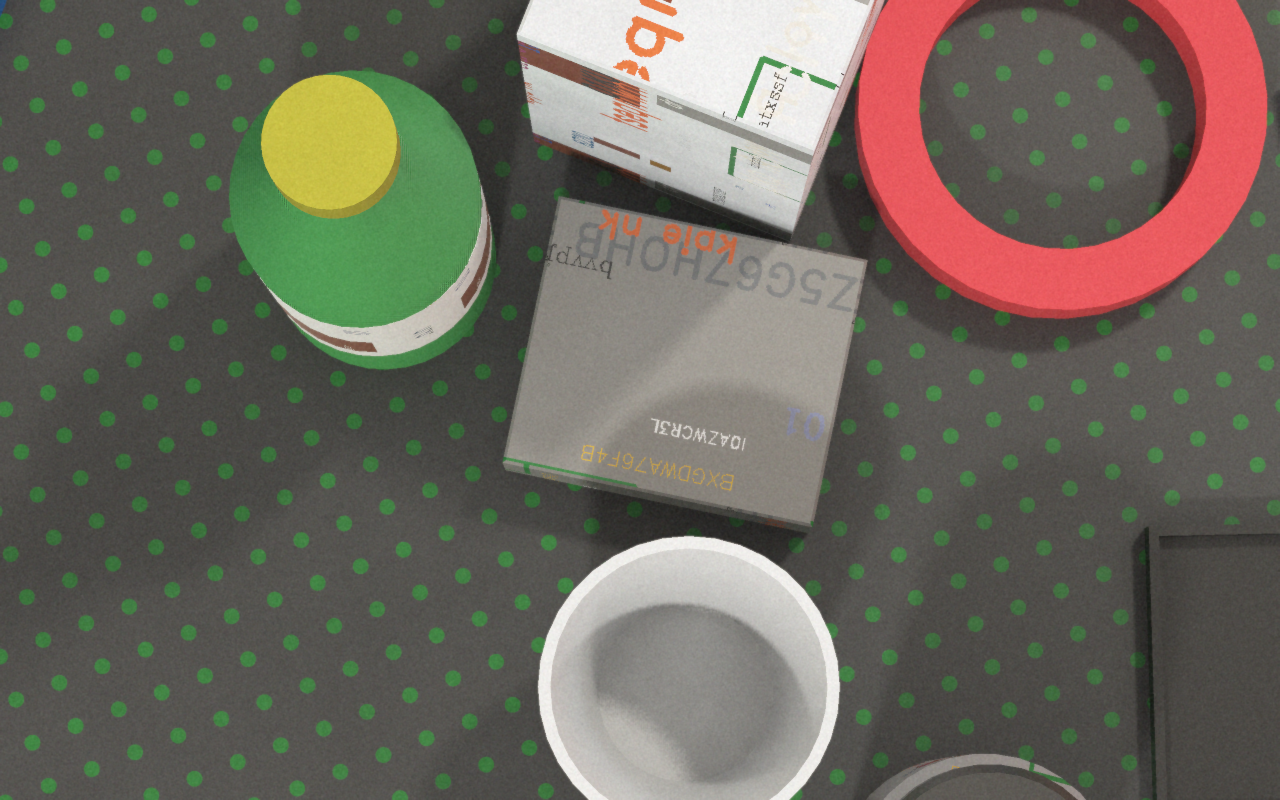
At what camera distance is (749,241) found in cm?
126.8

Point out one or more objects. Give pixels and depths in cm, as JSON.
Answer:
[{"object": "box", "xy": [684, 364], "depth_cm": 126.5}, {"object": "bottle", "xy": [365, 218], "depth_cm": 109.7}]

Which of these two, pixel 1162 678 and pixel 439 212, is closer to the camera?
pixel 439 212

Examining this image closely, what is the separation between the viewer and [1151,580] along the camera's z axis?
1.281m

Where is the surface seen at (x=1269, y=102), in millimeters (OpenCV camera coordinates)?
(169, -80, 1302)

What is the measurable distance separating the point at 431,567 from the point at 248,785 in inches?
2.98

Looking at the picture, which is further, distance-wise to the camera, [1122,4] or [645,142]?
[1122,4]

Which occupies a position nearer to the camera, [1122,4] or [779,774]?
[779,774]

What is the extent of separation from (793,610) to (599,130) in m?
0.131

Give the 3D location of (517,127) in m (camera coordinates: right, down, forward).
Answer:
(-0.033, -0.073, 1.302)

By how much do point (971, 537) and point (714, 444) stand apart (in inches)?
3.11

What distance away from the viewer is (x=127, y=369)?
1296 mm

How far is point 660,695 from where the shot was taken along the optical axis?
1285mm

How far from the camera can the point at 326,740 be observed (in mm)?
1288

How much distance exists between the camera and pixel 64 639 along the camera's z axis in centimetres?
129.0

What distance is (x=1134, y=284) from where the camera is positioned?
50.15 inches

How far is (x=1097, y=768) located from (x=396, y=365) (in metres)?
0.215

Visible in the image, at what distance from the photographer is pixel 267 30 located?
1.304 metres
